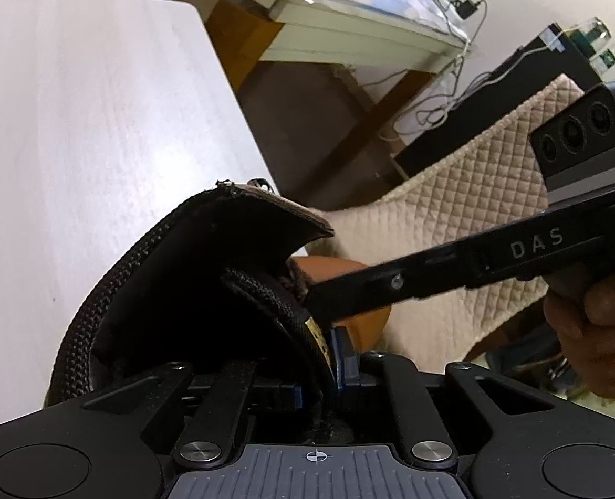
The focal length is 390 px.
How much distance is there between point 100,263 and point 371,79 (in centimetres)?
179.9

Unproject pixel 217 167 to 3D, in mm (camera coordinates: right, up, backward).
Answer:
(-82, 74, -344)

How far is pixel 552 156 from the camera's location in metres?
0.196

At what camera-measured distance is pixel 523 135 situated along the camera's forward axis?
2.567 ft

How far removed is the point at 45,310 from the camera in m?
0.210

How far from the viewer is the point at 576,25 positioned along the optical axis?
41.06 inches

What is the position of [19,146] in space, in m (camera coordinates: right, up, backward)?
(-0.226, 0.080, -0.240)

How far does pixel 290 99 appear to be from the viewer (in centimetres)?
160.8

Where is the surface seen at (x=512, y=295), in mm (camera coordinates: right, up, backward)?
(486, -111, -841)

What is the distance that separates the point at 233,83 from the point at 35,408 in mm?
564

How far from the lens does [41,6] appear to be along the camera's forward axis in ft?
0.986

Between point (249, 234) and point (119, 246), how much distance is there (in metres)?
0.185

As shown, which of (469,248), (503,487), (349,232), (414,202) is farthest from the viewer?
(414,202)

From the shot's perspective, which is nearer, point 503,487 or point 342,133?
point 503,487

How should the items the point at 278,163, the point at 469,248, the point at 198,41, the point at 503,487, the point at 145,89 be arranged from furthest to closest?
the point at 278,163, the point at 198,41, the point at 145,89, the point at 469,248, the point at 503,487

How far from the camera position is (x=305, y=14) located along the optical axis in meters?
0.513

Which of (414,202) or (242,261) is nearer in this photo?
(242,261)

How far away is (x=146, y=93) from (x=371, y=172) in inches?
55.42

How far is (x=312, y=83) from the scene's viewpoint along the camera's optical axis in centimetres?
176.9

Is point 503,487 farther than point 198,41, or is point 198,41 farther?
point 198,41

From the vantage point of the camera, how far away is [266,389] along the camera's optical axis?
0.299 feet

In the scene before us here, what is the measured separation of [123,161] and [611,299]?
33.8 centimetres

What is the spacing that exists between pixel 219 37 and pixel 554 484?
633 millimetres
